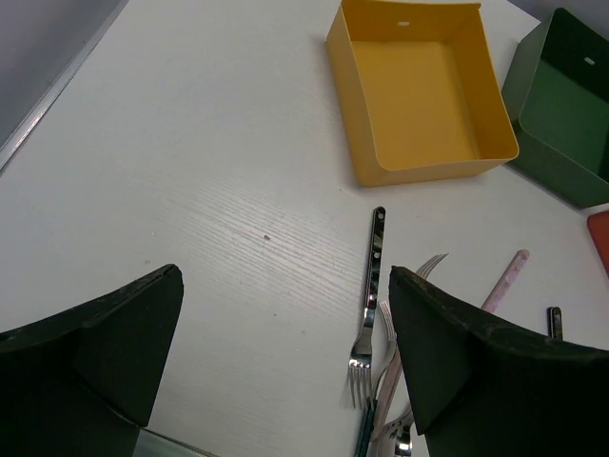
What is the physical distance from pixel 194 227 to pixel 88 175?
113mm

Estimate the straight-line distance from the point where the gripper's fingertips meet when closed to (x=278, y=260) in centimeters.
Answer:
24.1

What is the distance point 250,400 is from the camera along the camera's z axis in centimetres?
35.6

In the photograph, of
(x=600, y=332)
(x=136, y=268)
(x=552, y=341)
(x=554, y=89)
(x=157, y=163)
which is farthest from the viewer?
(x=554, y=89)

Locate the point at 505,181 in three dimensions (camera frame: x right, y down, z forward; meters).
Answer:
(0.271, -0.066, 0.482)

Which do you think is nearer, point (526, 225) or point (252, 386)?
point (252, 386)

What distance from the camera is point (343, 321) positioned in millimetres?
392

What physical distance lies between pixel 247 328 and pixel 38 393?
307 millimetres

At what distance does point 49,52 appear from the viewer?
38.5cm

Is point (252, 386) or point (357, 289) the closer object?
point (252, 386)

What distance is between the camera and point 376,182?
0.413 meters

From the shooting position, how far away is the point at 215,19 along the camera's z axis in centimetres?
43.2

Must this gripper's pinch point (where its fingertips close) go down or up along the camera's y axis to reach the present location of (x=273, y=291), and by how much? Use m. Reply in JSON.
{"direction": "down", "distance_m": 0.044}

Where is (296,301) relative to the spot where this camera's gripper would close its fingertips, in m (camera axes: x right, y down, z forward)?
(0.004, 0.055, 0.236)

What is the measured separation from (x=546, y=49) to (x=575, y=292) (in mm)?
345

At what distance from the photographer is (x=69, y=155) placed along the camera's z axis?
36.3cm

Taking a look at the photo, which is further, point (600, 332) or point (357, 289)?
point (600, 332)

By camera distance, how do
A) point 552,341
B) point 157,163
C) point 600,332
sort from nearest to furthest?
point 552,341 < point 157,163 < point 600,332

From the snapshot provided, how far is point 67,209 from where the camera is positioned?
0.353m

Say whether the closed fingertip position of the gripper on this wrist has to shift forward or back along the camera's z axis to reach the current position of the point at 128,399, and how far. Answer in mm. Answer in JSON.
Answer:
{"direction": "back", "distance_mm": 45}

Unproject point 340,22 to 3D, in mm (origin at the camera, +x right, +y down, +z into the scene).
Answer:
(47, -231, 409)

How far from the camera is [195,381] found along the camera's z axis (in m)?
0.348

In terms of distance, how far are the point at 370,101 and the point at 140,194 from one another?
0.944 ft

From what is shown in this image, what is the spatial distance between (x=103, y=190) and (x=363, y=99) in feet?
0.905

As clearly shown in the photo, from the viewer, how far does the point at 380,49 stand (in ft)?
1.563

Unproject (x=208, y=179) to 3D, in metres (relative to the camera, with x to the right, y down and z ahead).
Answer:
(-0.092, -0.055, 0.390)

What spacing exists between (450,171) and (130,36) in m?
0.388
